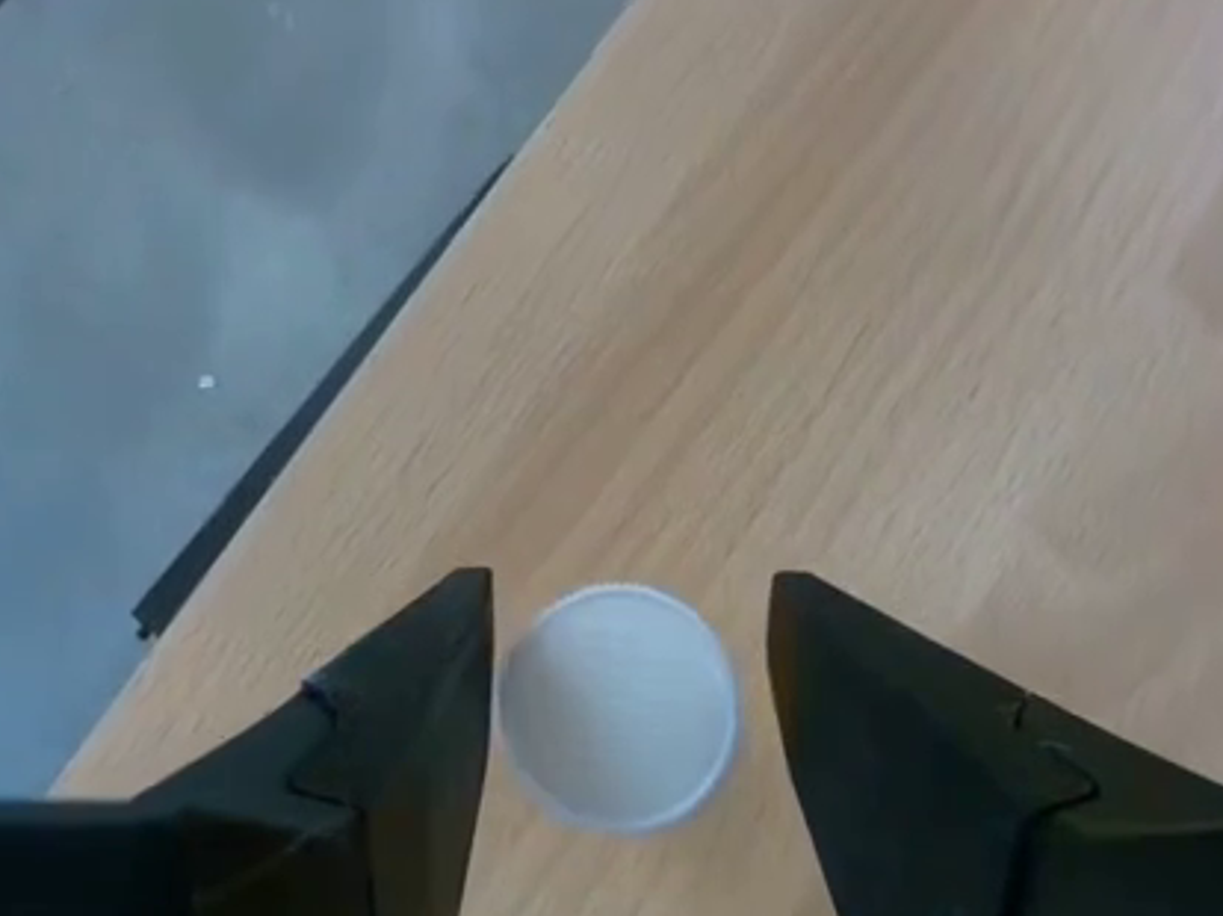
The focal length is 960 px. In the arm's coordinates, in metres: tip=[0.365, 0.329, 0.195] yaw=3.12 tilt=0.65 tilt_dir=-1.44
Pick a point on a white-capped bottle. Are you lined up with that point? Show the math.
White-capped bottle: pixel (618, 707)
Spot straight below the gripper: (649, 618)
Offset right in the image ≈ -0.004 m
Offset up in the image ≈ -0.010 m
Image right, in the arm's axes = (cos(yaw), sin(yaw)) = (cos(3.12), sin(3.12)) = (-1.000, 0.022)
Image up, in the arm's axes = (-sin(yaw), cos(yaw)) = (-0.022, -1.000)
Move = offset right × image right + offset up × image up = -0.004 × (-1.000, 0.022) + (-0.010) × (-0.022, -1.000) = (0.004, 0.010) m
Target = tip + move = (0.365, 0.329) + (0.004, 0.010) = (0.369, 0.339) m
Distance to move = √(0.004² + 0.010²) = 0.011 m
Lined up (within 0.02 m)? 0.011 < 0.02, so yes
